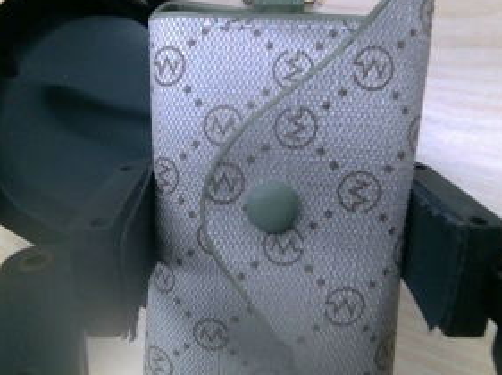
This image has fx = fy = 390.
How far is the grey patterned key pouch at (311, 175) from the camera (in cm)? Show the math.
Real span ≈ 5.2 cm
Edges: (153, 173), (411, 177)
Apparent span = sqrt((411 - 153)^2 + (177 - 173)^2) = 258 px
Depth = focal length * real span / apparent span = 390 * 5.2 / 258 = 7.9 cm
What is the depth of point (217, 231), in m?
0.08
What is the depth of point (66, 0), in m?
0.26
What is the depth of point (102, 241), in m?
0.07
